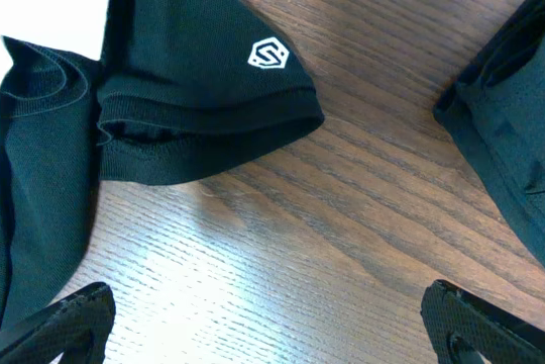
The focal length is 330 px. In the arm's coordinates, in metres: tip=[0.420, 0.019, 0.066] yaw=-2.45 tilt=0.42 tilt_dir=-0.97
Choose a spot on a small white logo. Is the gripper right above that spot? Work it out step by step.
Small white logo: pixel (268, 54)
Going straight down, the gripper lands at: (262, 242)
Gap right in the image ≈ 0.002 m
Gap up in the image ≈ 0.092 m
Image right, in the arm's axes = (cos(yaw), sin(yaw)) = (cos(-2.45), sin(-2.45)) = (-0.770, -0.638)
Image up, in the arm's axes = (-sin(yaw), cos(yaw)) = (0.638, -0.770)
Move = gap right * image right + gap up * image up = 0.002 * (-0.770, -0.638) + 0.092 * (0.638, -0.770) = (0.057, -0.072) m
Target = tip + move = (0.420, 0.019) + (0.057, -0.072) = (0.477, -0.053) m
Distance to move = sqrt(0.057^2 + (-0.072)^2) = 0.092 m
Lined up (within 0.02 m)? 0.092 >= 0.02, so no
